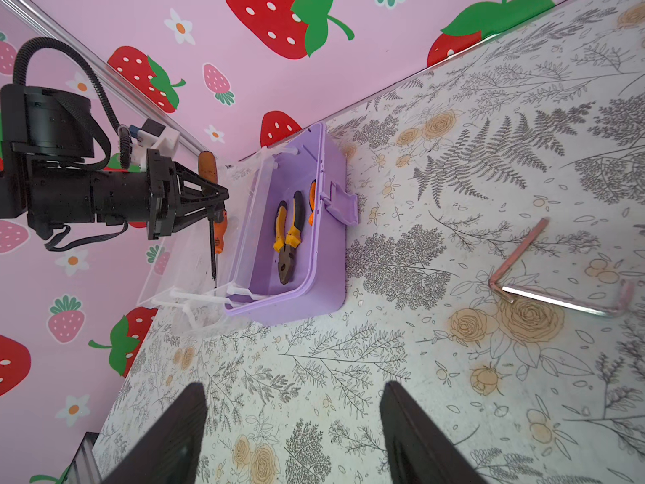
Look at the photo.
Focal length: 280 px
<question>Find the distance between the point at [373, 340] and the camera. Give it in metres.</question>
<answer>0.294 m</answer>
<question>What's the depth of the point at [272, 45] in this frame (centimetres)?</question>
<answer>51.1 cm</answer>
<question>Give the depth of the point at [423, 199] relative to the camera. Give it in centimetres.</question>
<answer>33.6 cm</answer>
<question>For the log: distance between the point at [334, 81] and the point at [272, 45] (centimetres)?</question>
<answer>13.0 cm</answer>
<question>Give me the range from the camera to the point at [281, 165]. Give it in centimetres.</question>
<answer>48.6 cm</answer>
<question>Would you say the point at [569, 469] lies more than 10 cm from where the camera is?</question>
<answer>yes</answer>
